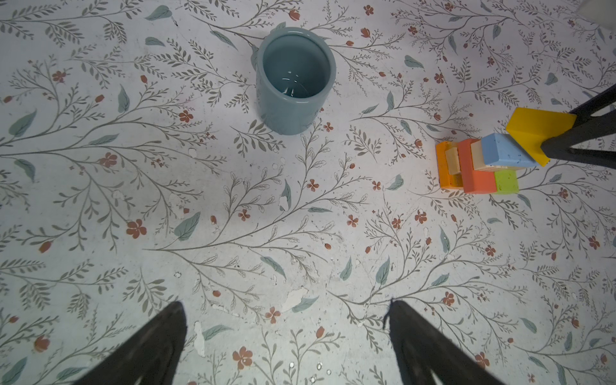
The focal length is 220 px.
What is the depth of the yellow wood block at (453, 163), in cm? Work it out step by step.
True span ≈ 3.1 cm
Edge pixels: (450, 148), (455, 174)
Span in the image = √((455 − 450)² + (174 − 148)²) = 26 px
Distance from the camera = focal length × true span ÷ span in the image = 220 × 3.1 ÷ 26 = 26.2 cm
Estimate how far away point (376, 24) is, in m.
0.324
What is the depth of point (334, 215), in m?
0.261
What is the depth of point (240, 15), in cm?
29.1
